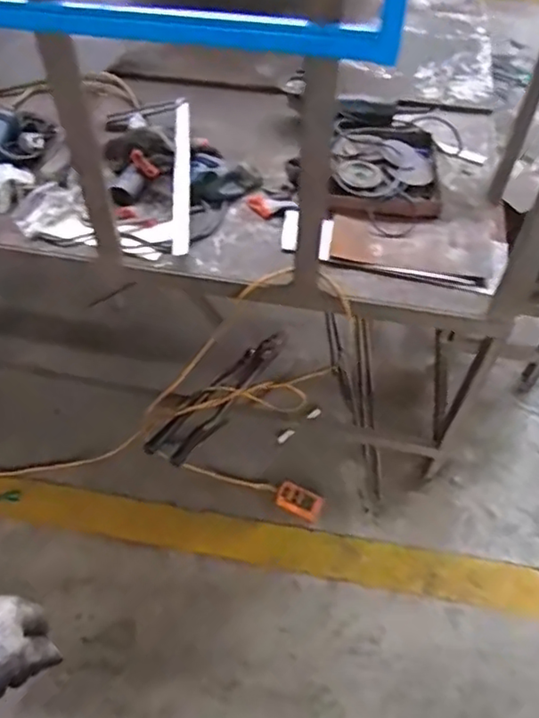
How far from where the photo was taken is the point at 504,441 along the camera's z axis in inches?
73.84

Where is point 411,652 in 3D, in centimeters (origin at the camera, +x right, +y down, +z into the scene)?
(32.4, 66.4, 152.9)

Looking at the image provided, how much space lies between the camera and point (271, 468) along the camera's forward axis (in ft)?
5.791

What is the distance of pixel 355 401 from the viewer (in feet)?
5.927

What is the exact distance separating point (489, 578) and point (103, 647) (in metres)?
0.930

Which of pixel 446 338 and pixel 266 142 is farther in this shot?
pixel 446 338

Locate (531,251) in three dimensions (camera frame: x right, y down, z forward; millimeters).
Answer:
(420, -176, 983)

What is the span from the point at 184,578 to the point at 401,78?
56.22 inches

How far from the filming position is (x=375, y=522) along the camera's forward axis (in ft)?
5.606

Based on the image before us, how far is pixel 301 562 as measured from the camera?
1.637 m

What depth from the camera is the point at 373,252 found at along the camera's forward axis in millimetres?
1193

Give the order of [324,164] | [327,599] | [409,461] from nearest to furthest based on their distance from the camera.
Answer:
[324,164], [327,599], [409,461]

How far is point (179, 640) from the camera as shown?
4.792 ft

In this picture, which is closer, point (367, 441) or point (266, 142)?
point (266, 142)

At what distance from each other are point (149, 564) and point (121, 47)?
4.844 ft

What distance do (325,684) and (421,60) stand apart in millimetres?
1613

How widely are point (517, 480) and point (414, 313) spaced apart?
2.701ft

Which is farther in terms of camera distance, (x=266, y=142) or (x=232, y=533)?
(x=232, y=533)

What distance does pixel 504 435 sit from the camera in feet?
6.234

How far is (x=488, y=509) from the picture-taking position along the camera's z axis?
5.537 feet

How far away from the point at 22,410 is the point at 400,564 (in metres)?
1.116

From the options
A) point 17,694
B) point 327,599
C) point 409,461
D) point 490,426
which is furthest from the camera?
point 490,426

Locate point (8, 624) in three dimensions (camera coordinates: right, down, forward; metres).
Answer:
(-0.249, 0.248, 0.611)
